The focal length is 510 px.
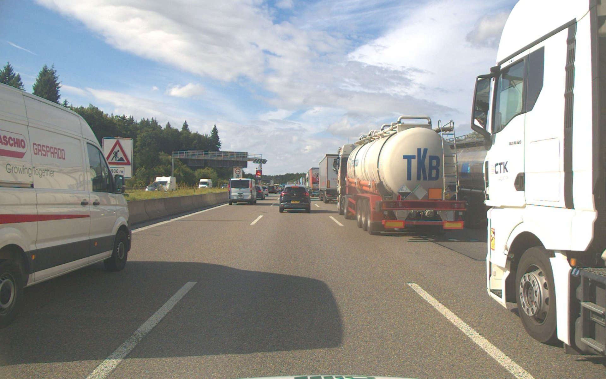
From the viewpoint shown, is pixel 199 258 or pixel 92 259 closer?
pixel 92 259

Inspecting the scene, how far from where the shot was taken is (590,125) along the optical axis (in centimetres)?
430

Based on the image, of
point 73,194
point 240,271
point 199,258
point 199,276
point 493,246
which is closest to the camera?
point 493,246

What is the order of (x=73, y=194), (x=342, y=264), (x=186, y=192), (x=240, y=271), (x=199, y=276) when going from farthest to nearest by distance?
1. (x=186, y=192)
2. (x=342, y=264)
3. (x=240, y=271)
4. (x=199, y=276)
5. (x=73, y=194)

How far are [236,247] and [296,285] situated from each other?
4.76 meters

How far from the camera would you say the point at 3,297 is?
527 cm

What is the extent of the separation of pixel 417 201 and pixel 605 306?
10210mm

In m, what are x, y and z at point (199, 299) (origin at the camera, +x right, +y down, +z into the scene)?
(-1.47, 1.46, 6.90)

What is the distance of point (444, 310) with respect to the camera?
6.35 meters

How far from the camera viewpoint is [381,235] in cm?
1604

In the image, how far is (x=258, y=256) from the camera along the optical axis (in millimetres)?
10980

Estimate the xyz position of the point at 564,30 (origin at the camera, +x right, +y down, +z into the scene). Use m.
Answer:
(2.41, -1.39, 4.78)

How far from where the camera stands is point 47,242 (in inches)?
242

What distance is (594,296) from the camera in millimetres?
4315

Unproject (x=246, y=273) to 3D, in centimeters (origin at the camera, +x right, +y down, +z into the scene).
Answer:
(-106, 144, 882)

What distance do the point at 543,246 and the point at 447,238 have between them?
9689mm

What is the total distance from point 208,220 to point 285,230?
19.5ft

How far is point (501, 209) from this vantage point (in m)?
6.21

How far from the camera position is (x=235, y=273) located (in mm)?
8810

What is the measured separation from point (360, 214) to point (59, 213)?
1397 centimetres

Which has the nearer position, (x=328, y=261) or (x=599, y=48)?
(x=599, y=48)

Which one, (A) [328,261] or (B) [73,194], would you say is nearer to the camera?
(B) [73,194]

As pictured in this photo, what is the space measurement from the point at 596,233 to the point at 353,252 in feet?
25.2
